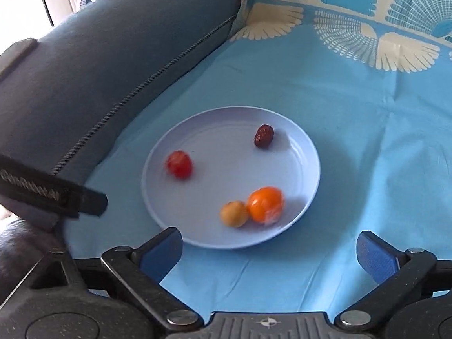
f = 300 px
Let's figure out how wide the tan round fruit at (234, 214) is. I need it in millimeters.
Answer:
29 mm
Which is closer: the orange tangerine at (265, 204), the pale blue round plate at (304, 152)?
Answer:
the orange tangerine
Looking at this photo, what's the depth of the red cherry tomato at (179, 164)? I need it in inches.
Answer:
12.8 in
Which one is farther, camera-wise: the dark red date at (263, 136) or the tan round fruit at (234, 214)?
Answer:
the dark red date
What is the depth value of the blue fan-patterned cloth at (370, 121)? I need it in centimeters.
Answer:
39.3 cm
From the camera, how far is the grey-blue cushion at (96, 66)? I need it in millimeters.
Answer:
325 mm
